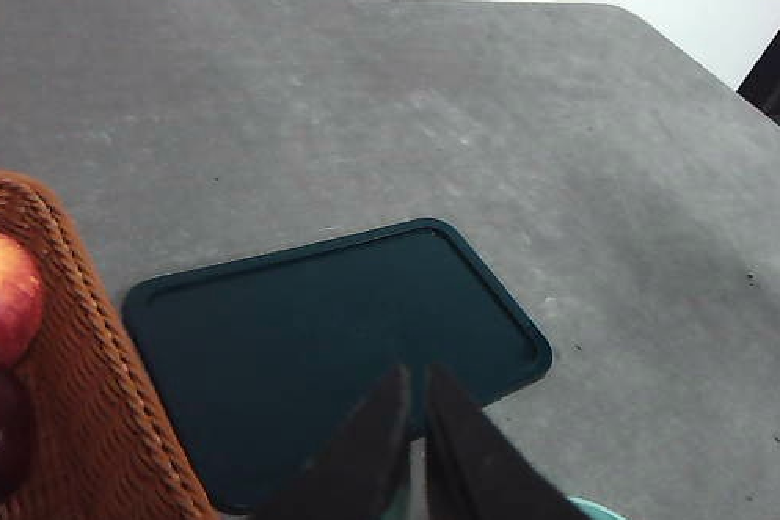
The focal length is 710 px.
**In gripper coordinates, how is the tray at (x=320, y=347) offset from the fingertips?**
65 mm left, 176 mm down, 304 mm forward

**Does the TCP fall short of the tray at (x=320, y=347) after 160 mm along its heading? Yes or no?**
yes

